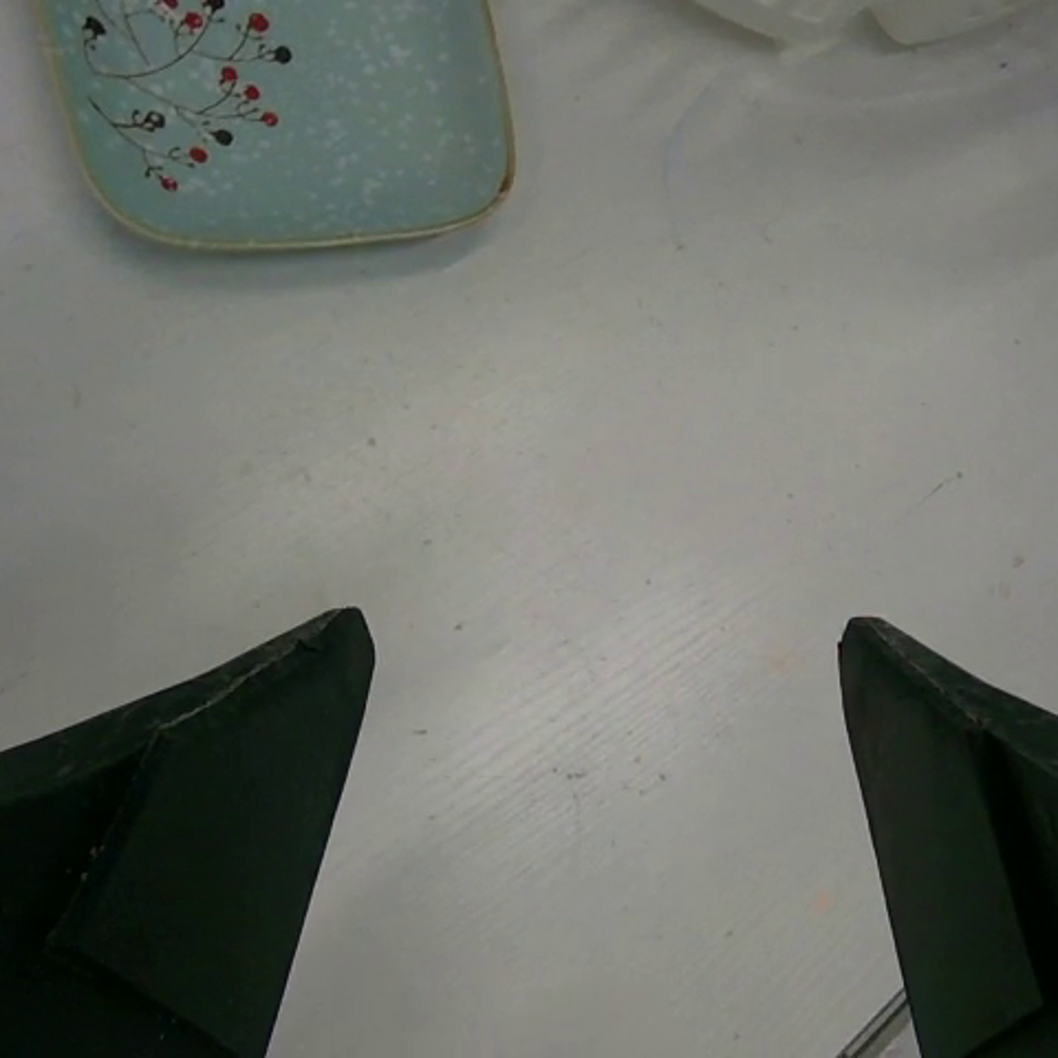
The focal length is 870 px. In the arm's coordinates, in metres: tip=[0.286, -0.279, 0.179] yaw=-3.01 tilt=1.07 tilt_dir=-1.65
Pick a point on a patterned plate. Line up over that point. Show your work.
Patterned plate: at (234, 122)
Going straight down, the gripper lands at: (450, 650)
Error right in the image ≈ -0.079 m
Error up in the image ≈ 0.168 m
Image right, in the arm's axes = (cos(yaw), sin(yaw)) = (cos(-3.01), sin(-3.01)) = (-0.991, -0.131)
Image up, in the arm's axes = (-sin(yaw), cos(yaw)) = (0.131, -0.991)
Move = error right × image right + error up × image up = -0.079 × (-0.991, -0.131) + 0.168 × (0.131, -0.991) = (0.100, -0.156) m
Goal = tip + move = (0.286, -0.279) + (0.100, -0.156) = (0.386, -0.435) m
Distance to move = √(0.100² + (-0.156)²) = 0.185 m
Lined up before the move (within 0.02 m)? 0.185 ≥ 0.02, so no
